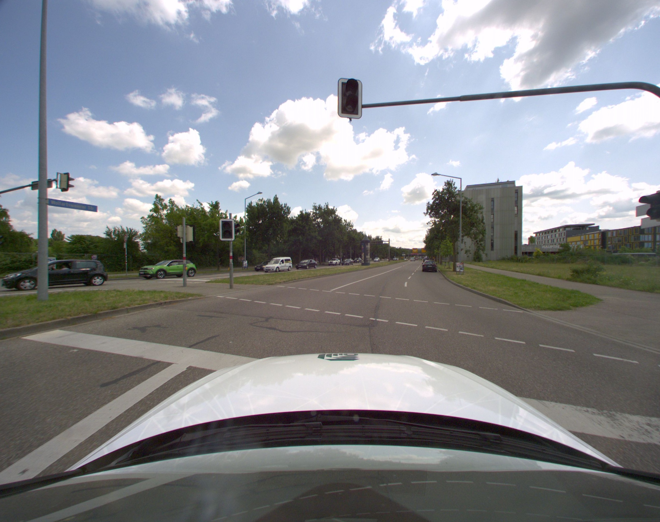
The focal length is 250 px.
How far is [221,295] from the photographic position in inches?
371

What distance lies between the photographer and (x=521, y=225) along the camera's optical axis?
7566 cm

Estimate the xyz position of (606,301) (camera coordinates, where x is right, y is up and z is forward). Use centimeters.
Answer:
(990, -151, 899)

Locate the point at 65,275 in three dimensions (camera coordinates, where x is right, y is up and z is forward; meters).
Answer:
(-13.76, -0.81, 12.63)

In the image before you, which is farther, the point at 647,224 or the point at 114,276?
the point at 114,276

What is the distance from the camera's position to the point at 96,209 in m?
7.99

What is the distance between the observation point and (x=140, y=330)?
4.91 meters

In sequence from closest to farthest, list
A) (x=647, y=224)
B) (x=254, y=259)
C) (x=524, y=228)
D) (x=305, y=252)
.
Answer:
(x=647, y=224) → (x=254, y=259) → (x=305, y=252) → (x=524, y=228)

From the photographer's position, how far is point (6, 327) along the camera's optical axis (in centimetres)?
455

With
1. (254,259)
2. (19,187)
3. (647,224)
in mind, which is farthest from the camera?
(254,259)

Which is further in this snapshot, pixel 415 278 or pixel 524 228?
pixel 524 228

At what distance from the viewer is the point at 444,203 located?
2756cm

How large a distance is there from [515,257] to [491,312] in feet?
265

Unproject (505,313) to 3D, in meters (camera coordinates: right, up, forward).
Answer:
(5.10, -1.60, 7.39)

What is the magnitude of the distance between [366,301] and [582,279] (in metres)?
16.7

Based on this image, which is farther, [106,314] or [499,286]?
[499,286]

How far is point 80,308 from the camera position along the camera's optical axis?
19.0 feet

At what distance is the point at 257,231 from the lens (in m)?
36.8

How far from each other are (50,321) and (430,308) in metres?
9.40

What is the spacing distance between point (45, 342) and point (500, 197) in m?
95.1

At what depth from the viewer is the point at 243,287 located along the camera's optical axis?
11.9 metres

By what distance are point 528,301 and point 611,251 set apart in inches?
3541

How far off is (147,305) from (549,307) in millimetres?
12536
